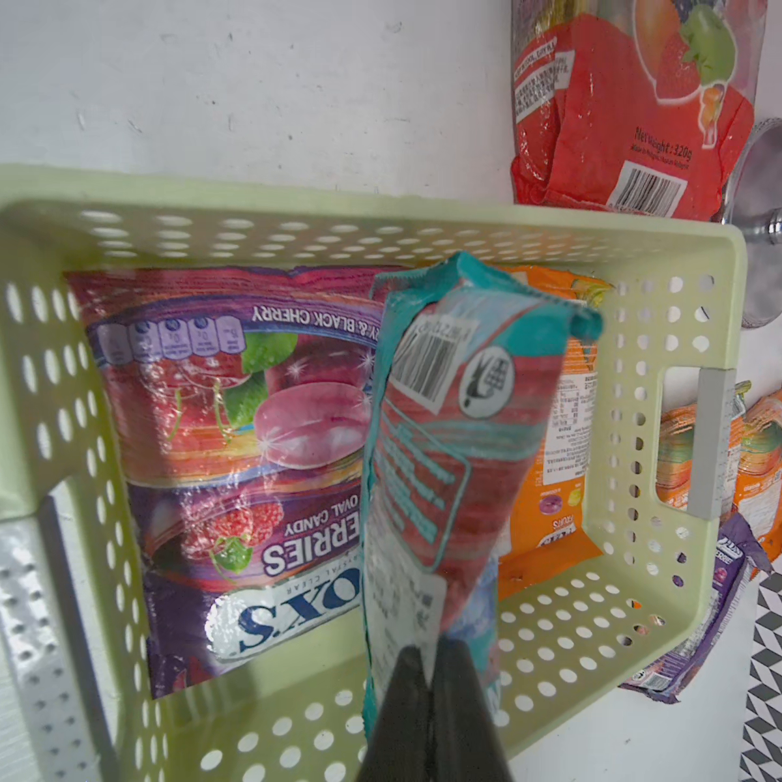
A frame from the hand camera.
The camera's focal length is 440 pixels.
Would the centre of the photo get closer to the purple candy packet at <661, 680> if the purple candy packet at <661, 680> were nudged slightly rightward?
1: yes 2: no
2
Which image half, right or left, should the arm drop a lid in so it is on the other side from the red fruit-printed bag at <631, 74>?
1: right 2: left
2
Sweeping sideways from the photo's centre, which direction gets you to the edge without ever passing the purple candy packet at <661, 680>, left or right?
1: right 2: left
2
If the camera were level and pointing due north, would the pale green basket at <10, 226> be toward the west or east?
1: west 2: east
1
